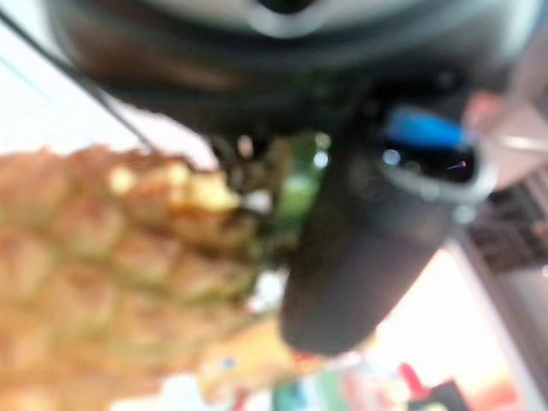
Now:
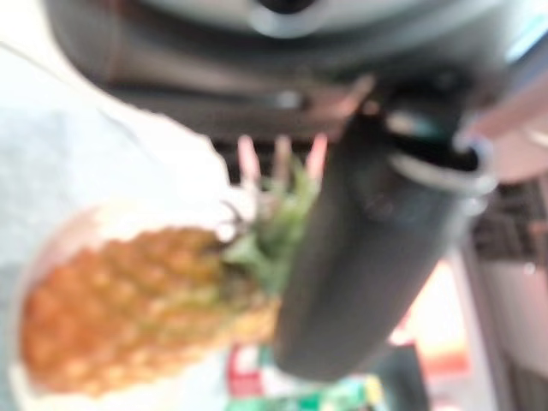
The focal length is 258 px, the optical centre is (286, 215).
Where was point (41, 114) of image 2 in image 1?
out of view
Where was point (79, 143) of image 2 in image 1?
out of view
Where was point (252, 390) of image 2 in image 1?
out of view
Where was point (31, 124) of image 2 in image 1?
out of view
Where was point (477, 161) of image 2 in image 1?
on the gripper
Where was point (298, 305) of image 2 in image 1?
on the gripper
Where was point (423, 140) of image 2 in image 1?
on the gripper
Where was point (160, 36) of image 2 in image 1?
on the gripper
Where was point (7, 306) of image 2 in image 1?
out of view
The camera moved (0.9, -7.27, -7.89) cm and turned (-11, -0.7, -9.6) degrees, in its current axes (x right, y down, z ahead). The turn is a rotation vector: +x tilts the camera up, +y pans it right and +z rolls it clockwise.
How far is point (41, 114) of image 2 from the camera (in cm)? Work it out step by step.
Match in image 1: out of view, so can't triangulate
Estimated depth: about 18.2 cm
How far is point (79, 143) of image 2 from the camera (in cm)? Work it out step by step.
Match in image 1: out of view, so can't triangulate
Estimated depth: about 21.4 cm
